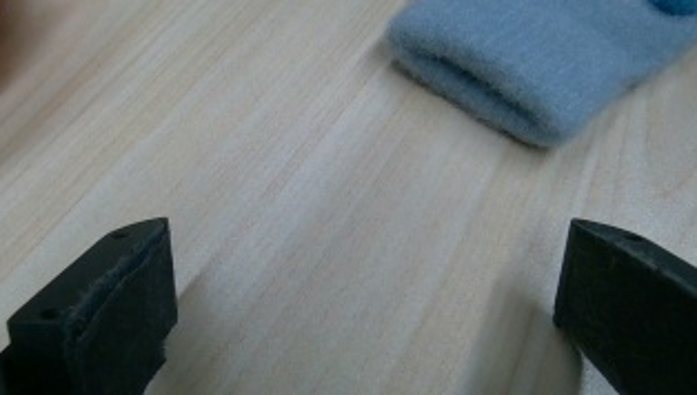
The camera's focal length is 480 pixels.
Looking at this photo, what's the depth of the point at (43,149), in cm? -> Around 12.0cm
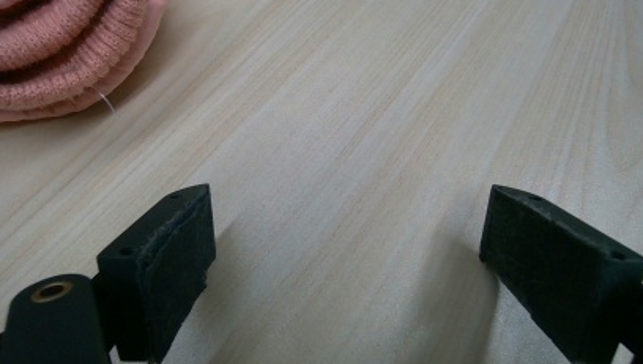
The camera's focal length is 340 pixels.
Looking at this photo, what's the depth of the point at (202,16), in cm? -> Around 15.4cm
